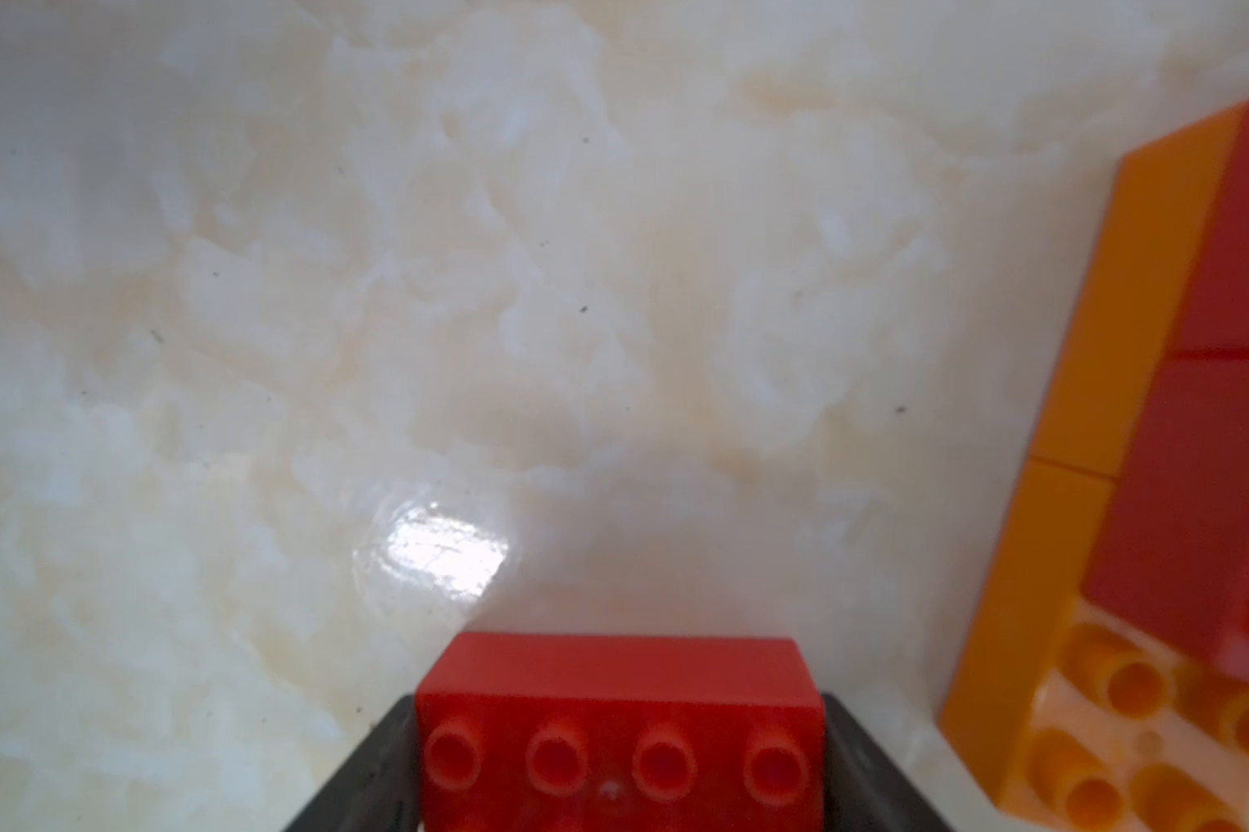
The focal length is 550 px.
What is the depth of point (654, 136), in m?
0.096
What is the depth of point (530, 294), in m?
0.100
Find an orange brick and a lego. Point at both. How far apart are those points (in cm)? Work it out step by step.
Orange brick: pixel (1167, 183), depth ≈ 7.8 cm
Lego: pixel (626, 762), depth ≈ 7.9 cm
Offset in the image plane ≈ 10.9 cm
Depth offset = 7.9 - 7.8 = 0.1 cm
Total distance = sqrt(offset in the image plane^2 + depth offset^2) = sqrt(10.9^2 + 0.1^2) = 10.9 cm
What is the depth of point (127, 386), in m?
0.109
